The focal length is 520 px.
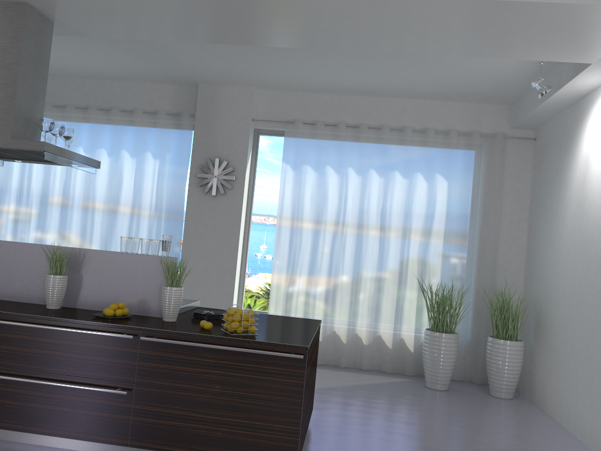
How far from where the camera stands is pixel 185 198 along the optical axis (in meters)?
7.11

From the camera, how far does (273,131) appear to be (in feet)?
23.0

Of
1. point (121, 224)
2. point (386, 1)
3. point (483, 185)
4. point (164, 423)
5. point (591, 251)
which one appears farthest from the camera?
point (121, 224)

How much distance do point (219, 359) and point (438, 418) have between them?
2534 millimetres

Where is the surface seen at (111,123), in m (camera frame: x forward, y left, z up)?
(7.02, 2.55, 1.38)

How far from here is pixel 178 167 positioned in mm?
6901

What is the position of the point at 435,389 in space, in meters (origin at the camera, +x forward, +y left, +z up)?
(5.88, -1.53, -1.85)

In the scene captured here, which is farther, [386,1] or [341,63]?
[341,63]

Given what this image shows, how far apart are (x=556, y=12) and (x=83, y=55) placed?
513 centimetres

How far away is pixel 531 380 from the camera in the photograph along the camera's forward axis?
19.4 ft

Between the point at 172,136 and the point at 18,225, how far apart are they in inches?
96.5

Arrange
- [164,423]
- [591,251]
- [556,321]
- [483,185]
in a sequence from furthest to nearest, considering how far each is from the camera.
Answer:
[483,185] > [556,321] > [591,251] > [164,423]

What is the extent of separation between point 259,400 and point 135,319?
1064 millimetres

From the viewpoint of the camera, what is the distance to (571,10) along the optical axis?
11.4 ft

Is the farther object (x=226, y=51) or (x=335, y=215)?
(x=335, y=215)

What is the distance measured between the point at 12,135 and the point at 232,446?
9.56 feet

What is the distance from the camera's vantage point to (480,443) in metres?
4.27

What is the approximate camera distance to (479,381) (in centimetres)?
635

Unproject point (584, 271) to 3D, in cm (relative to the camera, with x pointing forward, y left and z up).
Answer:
(480, -262, -42)

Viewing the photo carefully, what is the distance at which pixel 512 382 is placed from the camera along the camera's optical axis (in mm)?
5740

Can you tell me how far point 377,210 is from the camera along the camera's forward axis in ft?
21.7

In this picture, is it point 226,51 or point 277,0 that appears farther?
point 226,51

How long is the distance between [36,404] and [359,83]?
4766mm
